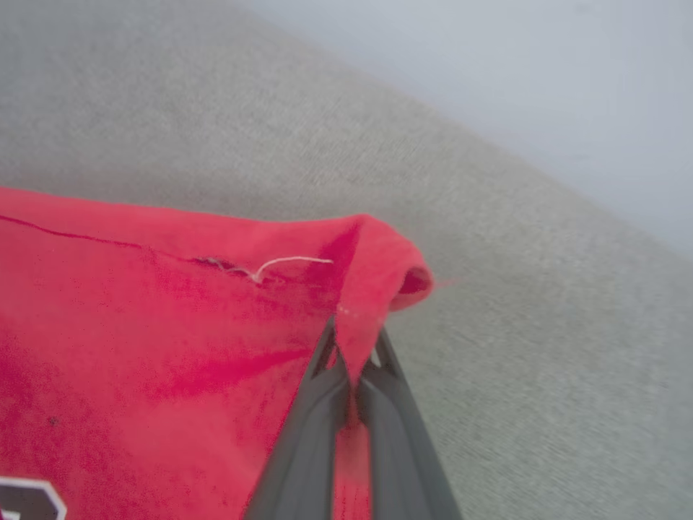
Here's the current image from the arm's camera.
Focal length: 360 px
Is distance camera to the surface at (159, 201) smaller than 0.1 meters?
No

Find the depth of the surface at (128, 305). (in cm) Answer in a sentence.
Relative to the camera, the surface at (128, 305) sits at a depth of 19.5 centimeters.

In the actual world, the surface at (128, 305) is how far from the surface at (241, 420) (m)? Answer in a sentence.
In the real scene, the surface at (128, 305) and the surface at (241, 420) are separated by 0.090 meters, point to point.

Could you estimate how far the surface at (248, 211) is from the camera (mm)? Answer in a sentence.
In this image, the depth of the surface at (248, 211) is roughly 224 millimeters.

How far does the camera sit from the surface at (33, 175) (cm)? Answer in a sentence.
The surface at (33, 175) has a depth from the camera of 22.5 centimeters.

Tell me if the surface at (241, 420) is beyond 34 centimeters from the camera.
No

